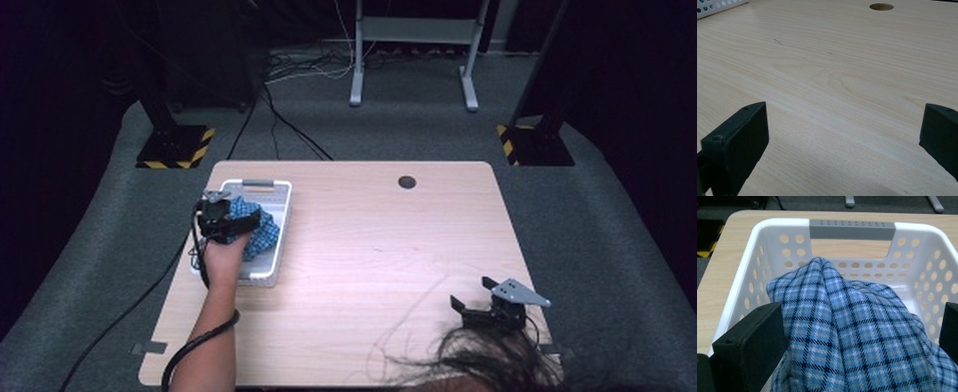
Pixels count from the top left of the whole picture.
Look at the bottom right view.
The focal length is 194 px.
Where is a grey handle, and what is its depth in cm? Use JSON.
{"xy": [851, 229], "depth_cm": 17.6}
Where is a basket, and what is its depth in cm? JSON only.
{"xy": [934, 263], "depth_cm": 18.7}
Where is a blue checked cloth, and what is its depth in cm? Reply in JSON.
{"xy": [857, 343], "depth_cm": 9.7}
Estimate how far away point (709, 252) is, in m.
1.106
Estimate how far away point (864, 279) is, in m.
0.224
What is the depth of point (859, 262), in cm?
20.5
